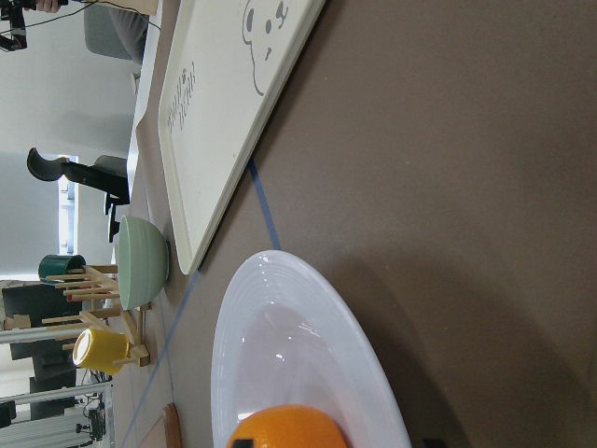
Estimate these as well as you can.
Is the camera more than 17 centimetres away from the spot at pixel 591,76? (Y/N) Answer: N
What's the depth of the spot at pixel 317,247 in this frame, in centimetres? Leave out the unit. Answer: 25.6
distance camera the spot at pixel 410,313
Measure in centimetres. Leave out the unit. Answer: 18.7
